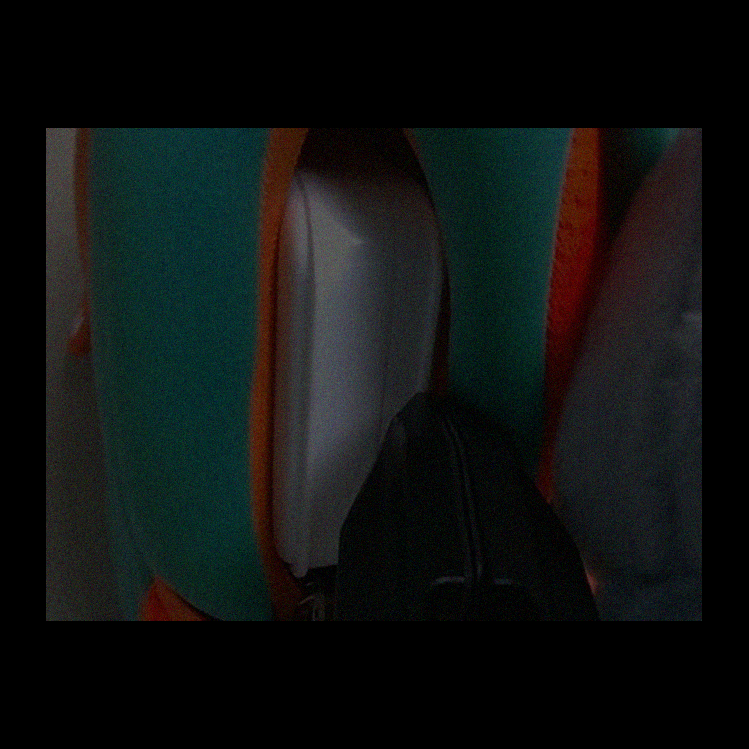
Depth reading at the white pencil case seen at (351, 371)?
12.0 centimeters.
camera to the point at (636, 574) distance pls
8.8 centimeters.
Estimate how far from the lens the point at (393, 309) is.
11.9 centimeters.
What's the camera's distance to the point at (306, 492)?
12.6 centimeters.
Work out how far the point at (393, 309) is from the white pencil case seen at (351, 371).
1.3 centimeters.
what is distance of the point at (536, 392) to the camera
11.4 centimeters.
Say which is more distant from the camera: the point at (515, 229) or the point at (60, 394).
The point at (60, 394).
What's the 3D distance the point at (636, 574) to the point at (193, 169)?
8.4 centimeters.
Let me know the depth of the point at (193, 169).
9.9 centimeters.
